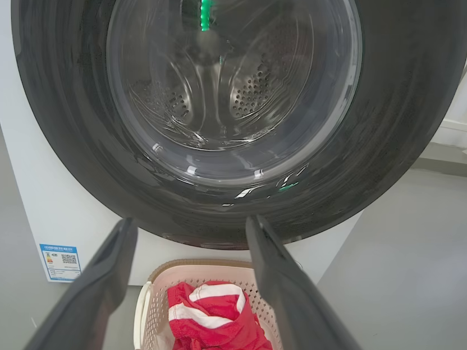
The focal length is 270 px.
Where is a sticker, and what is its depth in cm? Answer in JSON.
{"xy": [59, 256], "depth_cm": 51.4}
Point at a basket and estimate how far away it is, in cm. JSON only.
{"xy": [192, 271], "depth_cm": 53.5}
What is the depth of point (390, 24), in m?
0.307
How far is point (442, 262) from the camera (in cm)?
91.9
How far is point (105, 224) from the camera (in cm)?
47.3
